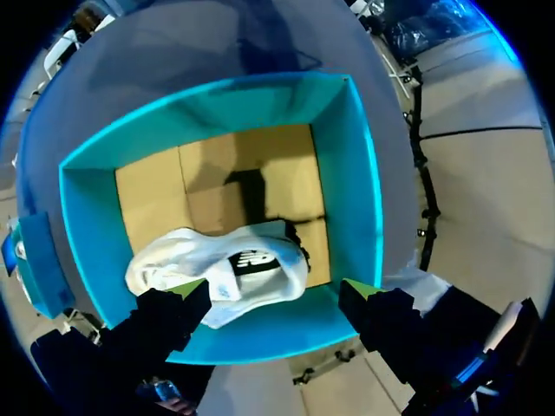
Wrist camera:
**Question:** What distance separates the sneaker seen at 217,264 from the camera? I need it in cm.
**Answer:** 18.3

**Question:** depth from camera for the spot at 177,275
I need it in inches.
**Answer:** 7.0

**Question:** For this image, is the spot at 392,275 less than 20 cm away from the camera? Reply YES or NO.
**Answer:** NO

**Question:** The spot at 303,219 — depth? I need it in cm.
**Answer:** 29.0

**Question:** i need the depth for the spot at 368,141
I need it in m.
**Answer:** 0.145

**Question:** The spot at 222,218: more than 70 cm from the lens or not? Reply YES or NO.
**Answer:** NO

